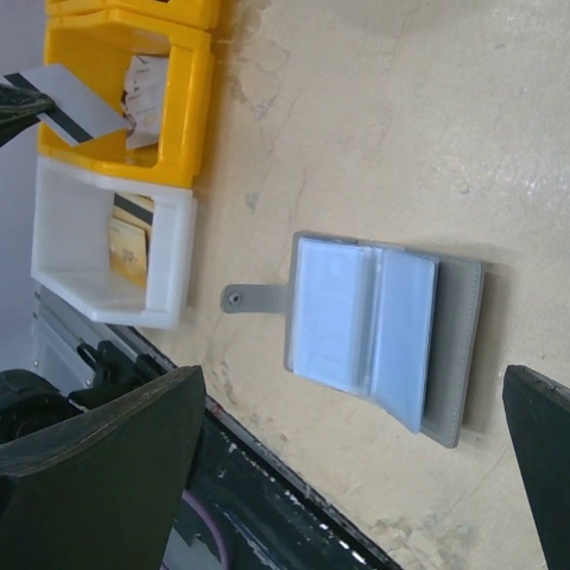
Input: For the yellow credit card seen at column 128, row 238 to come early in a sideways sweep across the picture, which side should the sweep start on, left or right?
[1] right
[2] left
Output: 2
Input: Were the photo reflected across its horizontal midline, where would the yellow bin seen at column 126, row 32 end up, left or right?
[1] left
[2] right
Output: 1
